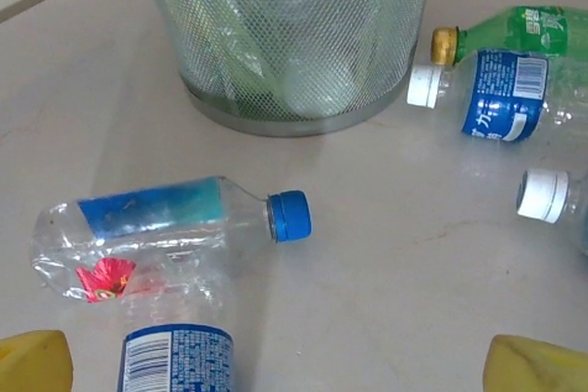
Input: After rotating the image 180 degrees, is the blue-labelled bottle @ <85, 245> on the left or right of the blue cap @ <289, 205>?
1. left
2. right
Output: 2. right
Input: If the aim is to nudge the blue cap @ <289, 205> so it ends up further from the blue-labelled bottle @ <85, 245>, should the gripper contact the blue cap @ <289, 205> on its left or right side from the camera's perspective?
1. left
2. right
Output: 1. left
